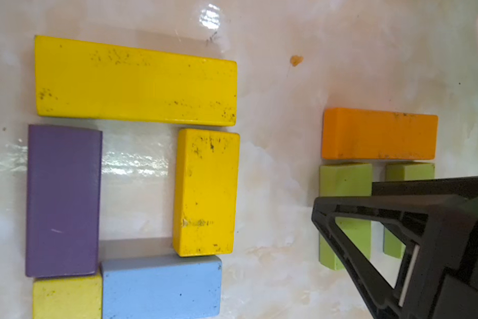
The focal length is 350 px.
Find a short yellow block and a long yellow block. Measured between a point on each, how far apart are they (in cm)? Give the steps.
Short yellow block: at (205, 198), depth ≈ 17.2 cm
Long yellow block: at (95, 80), depth ≈ 14.6 cm
Difference in the image plane ≈ 6.6 cm
Depth difference = 17.2 - 14.6 = 2.6 cm
Straight-line distance = √(difference in the image plane² + depth difference²) = √(6.6² + 2.6²) = 7.1 cm
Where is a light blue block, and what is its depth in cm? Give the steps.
Pixel: (167, 288)
Edges: (103, 296), (220, 285)
Size in the image = √((220 - 103)² + (296 - 285)²) = 118 px
Real size ≈ 5.8 cm
Distance from the camera = focal length · real size / size in the image = 350 · 5.8 / 118 = 17.2 cm
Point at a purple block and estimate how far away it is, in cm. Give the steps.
Pixel: (64, 149)
Edges: (60, 276), (65, 126)
Size in the image = √((65 - 60)² + (276 - 126)²) = 150 px
Real size ≈ 6.0 cm
Distance from the camera = focal length · real size / size in the image = 350 · 6.0 / 150 = 14.0 cm
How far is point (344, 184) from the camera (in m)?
0.205
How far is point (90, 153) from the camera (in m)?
0.149
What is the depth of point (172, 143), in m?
0.177
